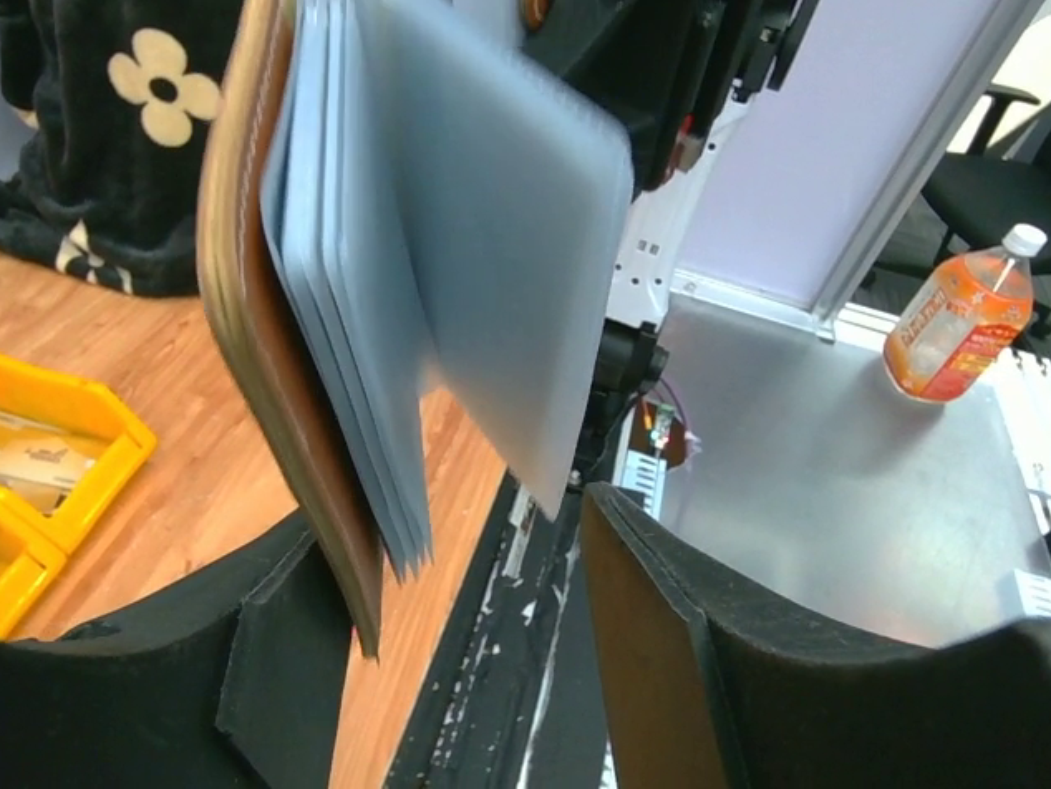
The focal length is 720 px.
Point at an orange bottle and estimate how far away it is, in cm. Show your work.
Location: (965, 317)
Edges: (932, 275), (1006, 343)
Size in pixels = √((1006 - 932)² + (343 - 275)²) = 100 px
True size ≈ 9.9 cm
Depth = focal length × true size / size in pixels = 720 × 9.9 / 100 = 71.3 cm
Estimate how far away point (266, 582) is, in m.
0.09
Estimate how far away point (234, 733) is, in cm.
7.2
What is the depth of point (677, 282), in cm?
90.5
